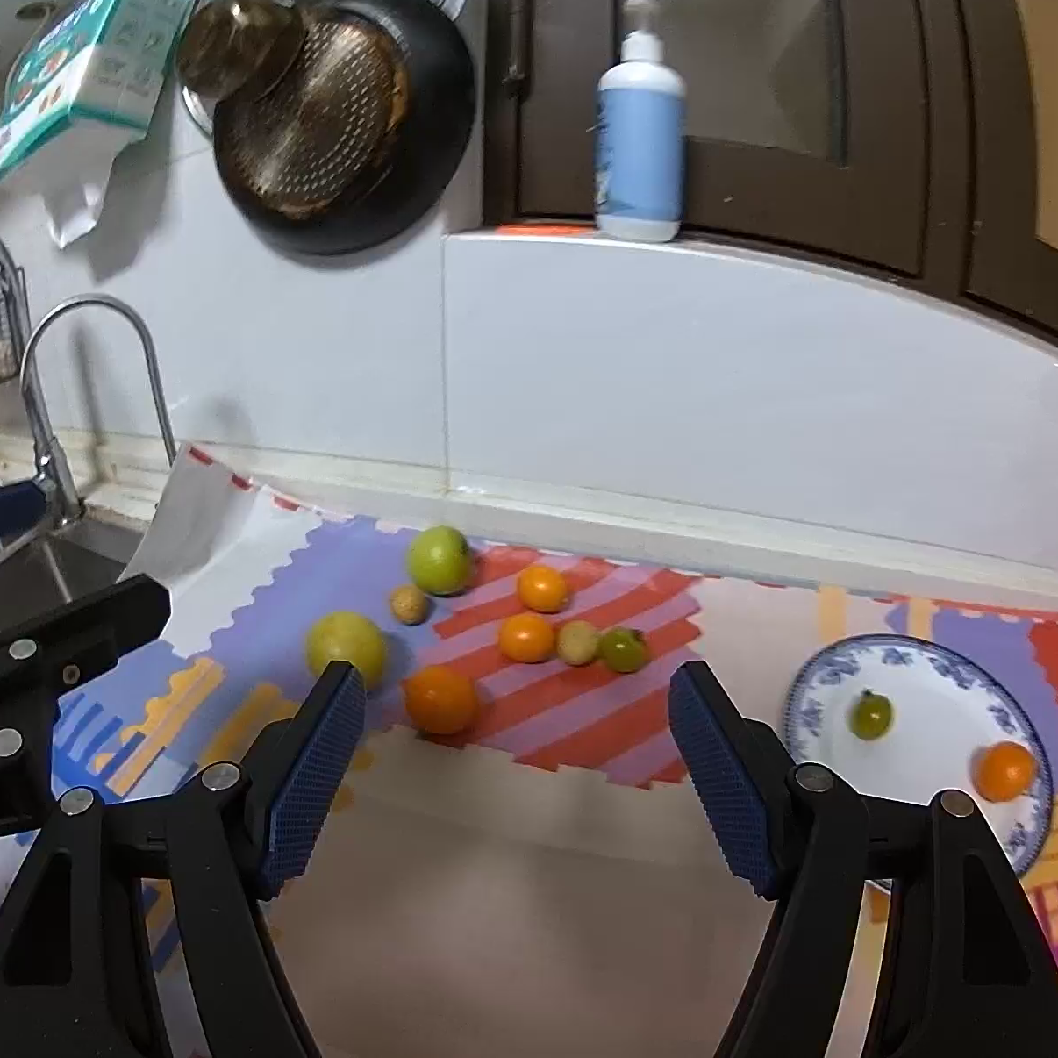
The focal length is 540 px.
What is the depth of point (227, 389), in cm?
44.8
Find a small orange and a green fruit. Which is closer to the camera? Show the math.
Small orange: pixel (525, 636), depth ≈ 32.0 cm
Green fruit: pixel (438, 556), depth ≈ 36.5 cm
Comparison: 32.0 < 36.5
Closer to the camera: small orange
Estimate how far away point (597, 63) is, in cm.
29.7
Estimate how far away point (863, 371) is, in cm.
30.3
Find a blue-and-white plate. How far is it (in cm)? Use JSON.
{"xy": [954, 711], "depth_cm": 26.1}
